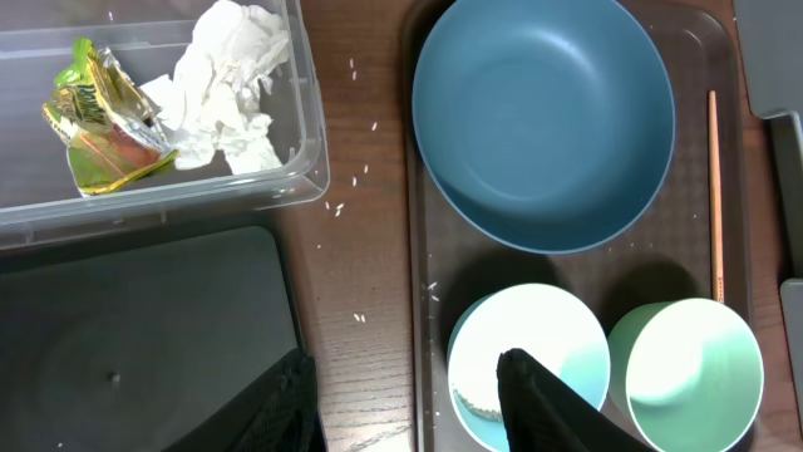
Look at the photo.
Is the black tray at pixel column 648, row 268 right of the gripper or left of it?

Right

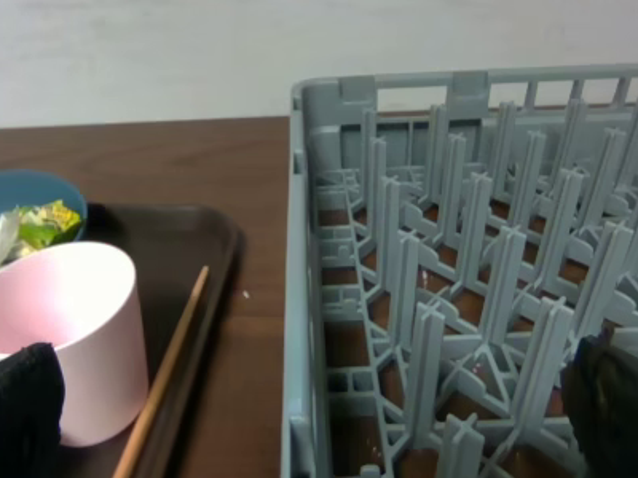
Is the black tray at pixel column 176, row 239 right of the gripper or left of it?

Left

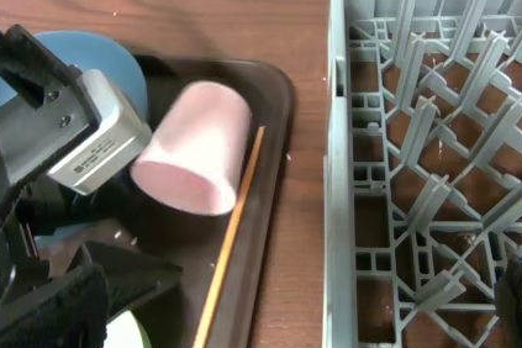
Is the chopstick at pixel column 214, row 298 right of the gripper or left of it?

Left

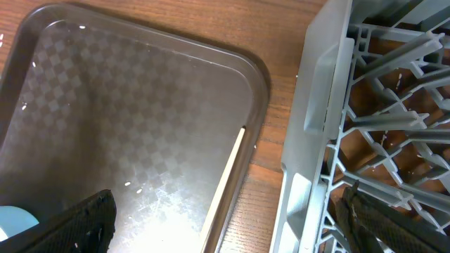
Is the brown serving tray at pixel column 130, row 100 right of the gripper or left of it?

Left

